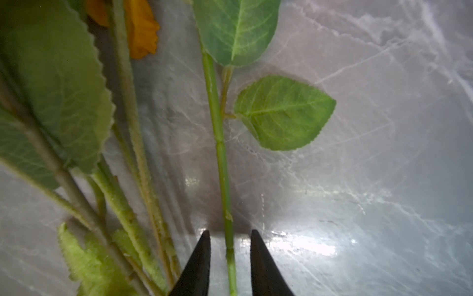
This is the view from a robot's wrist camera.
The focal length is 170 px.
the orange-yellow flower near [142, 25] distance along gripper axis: 1.2 inches
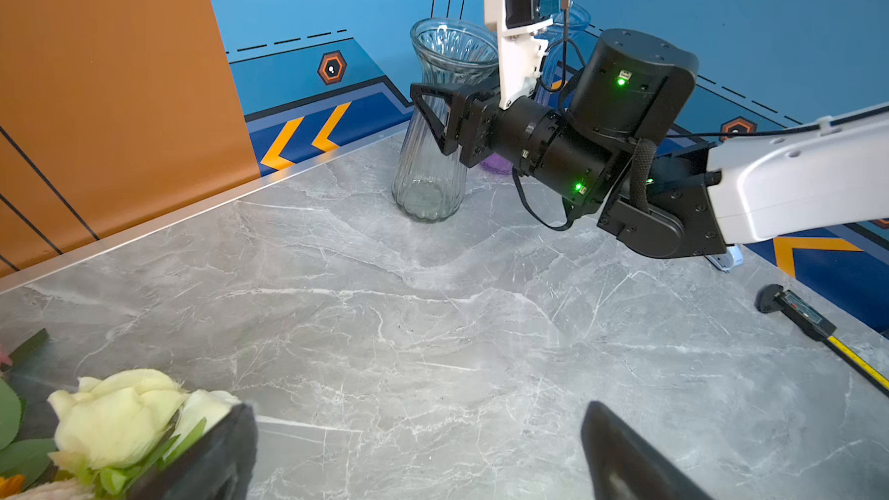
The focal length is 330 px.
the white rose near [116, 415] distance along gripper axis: 3.4 inches
